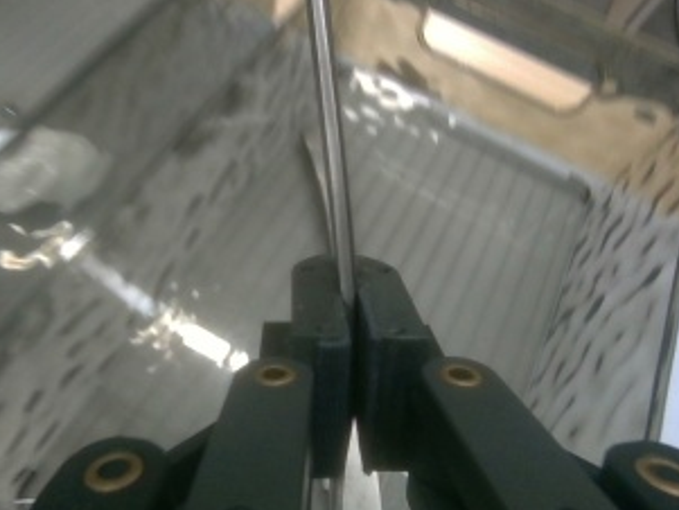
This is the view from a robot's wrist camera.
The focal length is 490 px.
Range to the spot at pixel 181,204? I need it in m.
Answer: 0.216 meters.
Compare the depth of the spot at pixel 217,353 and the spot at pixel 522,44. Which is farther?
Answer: The spot at pixel 522,44.
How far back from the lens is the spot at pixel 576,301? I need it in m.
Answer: 0.214 meters.
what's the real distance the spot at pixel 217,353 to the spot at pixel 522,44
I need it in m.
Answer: 0.188 meters.
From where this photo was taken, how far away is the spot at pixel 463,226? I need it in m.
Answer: 0.241 meters.
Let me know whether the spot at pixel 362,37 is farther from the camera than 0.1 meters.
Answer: Yes.
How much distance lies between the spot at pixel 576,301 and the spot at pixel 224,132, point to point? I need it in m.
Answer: 0.172 meters.
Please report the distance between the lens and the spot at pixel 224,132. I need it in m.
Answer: 0.227 meters.
